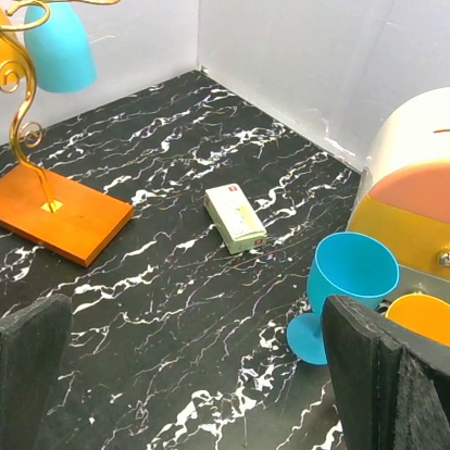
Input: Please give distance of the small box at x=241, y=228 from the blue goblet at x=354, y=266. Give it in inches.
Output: Around 7.7 inches, point to point.
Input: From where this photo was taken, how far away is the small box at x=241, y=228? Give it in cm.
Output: 61.9 centimeters or so.
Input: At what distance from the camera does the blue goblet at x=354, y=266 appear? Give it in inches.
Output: Estimated at 18.5 inches.
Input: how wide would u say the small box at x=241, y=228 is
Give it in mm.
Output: That'd be about 59 millimeters.
